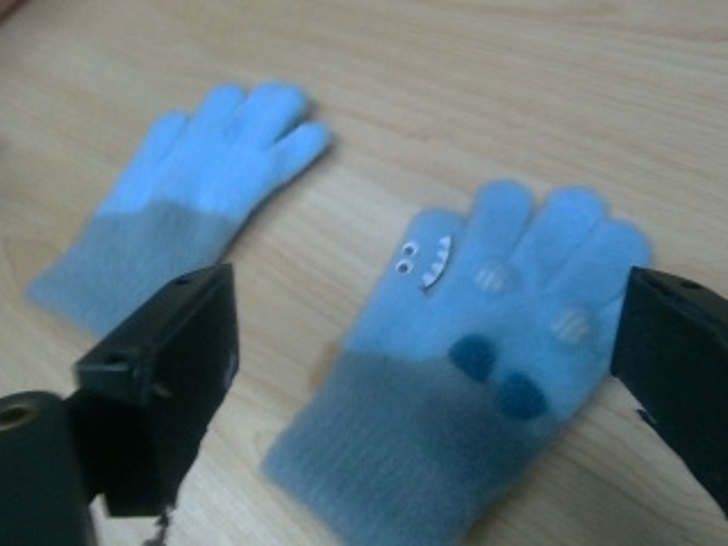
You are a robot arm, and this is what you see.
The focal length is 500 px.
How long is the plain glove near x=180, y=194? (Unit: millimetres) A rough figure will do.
127 mm.
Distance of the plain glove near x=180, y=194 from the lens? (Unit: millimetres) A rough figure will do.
198 mm.
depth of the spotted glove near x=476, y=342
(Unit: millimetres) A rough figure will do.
159 mm.
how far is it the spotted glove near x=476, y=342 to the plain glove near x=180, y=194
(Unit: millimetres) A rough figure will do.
129 mm.
